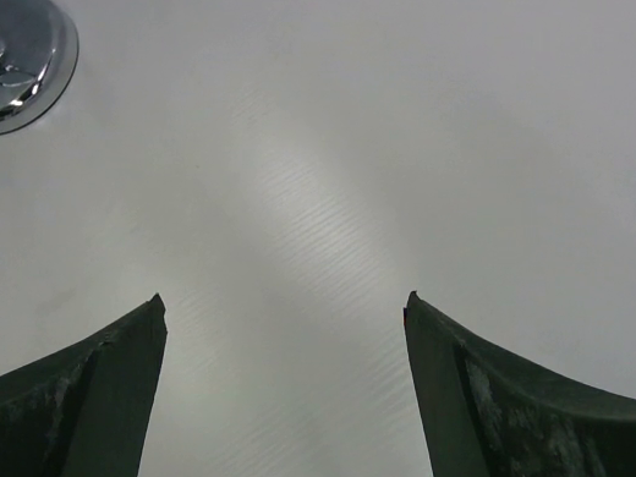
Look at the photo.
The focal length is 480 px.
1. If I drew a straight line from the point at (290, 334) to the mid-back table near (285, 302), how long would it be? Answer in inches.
0.9 inches.
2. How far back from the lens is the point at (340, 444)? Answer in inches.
12.5 inches.
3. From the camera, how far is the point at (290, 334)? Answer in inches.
13.5 inches.
